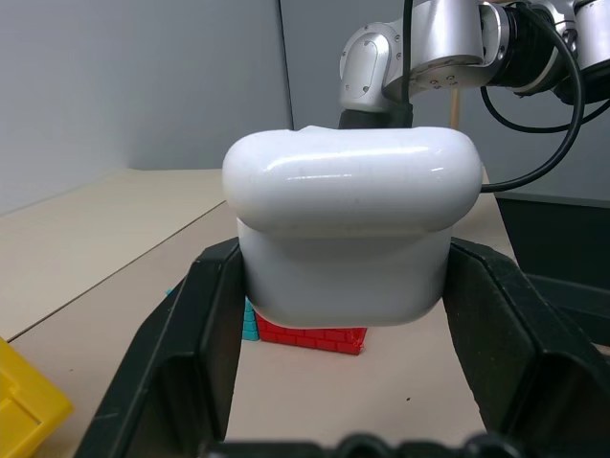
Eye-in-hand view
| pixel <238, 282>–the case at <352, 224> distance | 3.1 centimeters. |
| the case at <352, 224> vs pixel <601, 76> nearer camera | The case at <352, 224>. |
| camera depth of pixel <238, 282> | 8.8 centimeters. |
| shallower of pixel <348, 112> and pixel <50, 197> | Pixel <348, 112>. |
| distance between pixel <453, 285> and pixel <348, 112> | 26.3 centimeters. |
